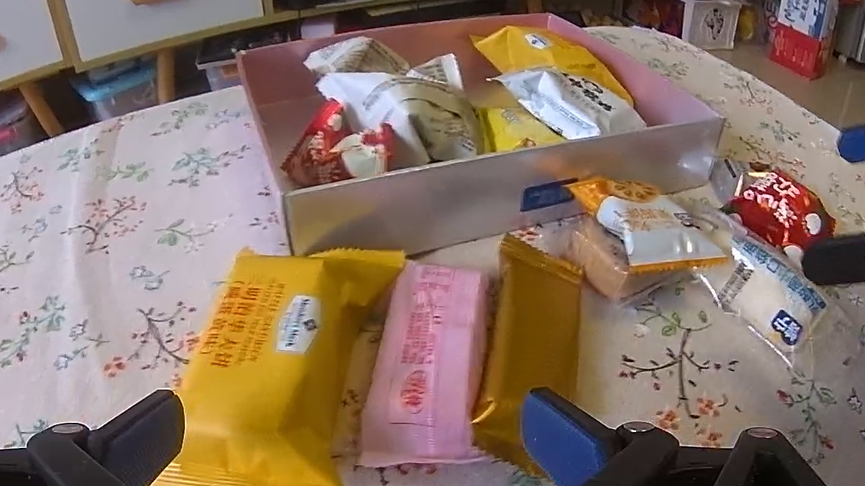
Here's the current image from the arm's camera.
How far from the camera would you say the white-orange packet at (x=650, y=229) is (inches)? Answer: 8.2 inches
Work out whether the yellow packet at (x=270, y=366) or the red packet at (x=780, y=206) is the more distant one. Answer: the red packet
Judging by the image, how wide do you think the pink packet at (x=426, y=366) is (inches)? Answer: 1.4 inches
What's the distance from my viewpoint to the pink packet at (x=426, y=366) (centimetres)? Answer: 18.4 centimetres
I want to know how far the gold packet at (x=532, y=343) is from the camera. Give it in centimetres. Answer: 19.3 centimetres
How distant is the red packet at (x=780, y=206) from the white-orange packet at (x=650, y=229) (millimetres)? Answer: 97 millimetres
